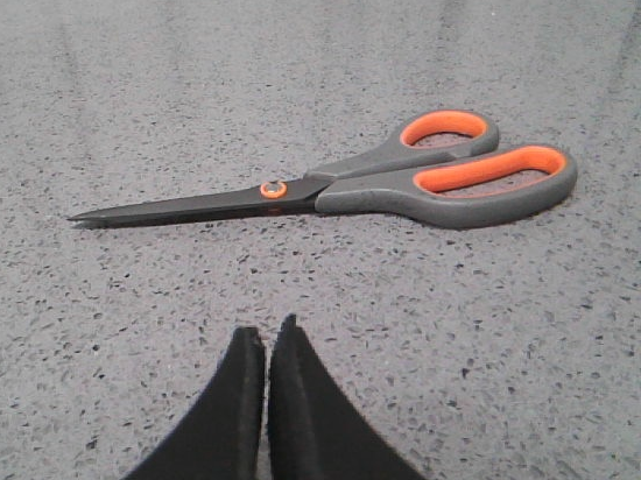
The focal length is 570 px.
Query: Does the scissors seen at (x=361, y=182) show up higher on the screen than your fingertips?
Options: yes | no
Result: yes
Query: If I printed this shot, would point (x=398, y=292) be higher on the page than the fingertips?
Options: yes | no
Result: yes
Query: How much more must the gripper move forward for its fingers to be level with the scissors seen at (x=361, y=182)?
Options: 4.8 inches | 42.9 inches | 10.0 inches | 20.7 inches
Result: 4.8 inches
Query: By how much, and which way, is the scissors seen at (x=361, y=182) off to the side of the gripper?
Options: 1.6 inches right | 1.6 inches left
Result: 1.6 inches right
